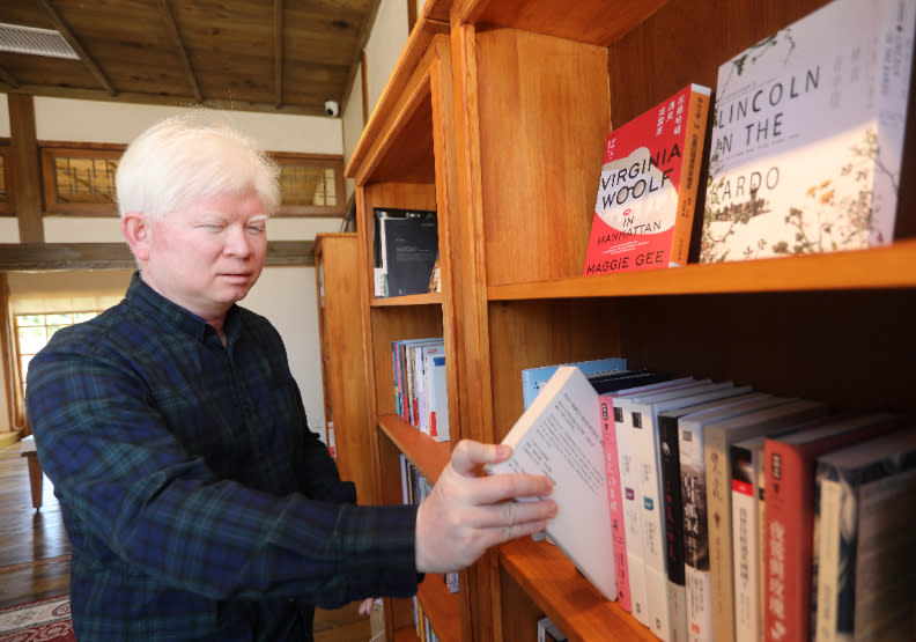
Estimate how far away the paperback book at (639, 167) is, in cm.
65.7
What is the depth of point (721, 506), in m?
0.469
